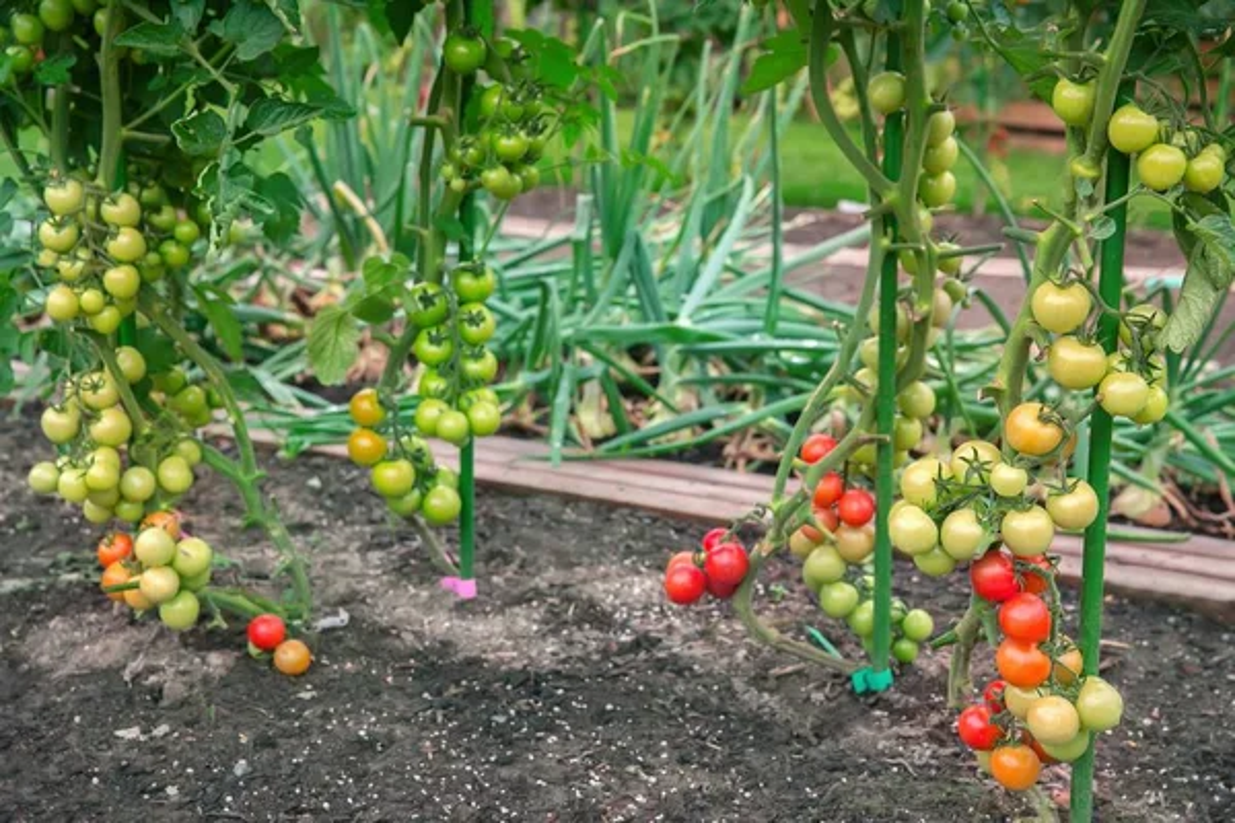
Of the pair the cluster of red tomato at pixel (x=1032, y=684) and the tomato leaf at pixel (x=334, y=344), the one farther out is the tomato leaf.
In this image, the depth of the cluster of green tomato at pixel (x=110, y=445) is roughly 6.7 feet.
Measured from the camera, the farther of the point at (x=620, y=227) and the point at (x=840, y=544) is the point at (x=620, y=227).
